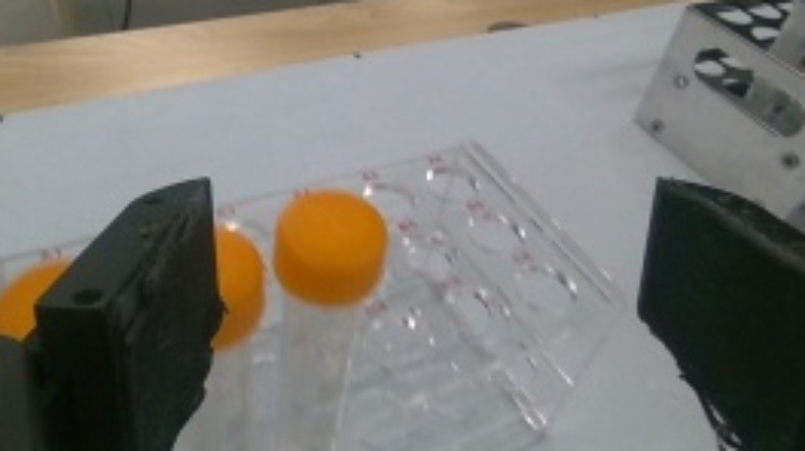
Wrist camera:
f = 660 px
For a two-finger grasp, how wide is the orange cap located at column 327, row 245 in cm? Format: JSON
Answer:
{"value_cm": 2.0}
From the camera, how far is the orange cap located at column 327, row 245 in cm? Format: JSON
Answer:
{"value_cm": 11.8}
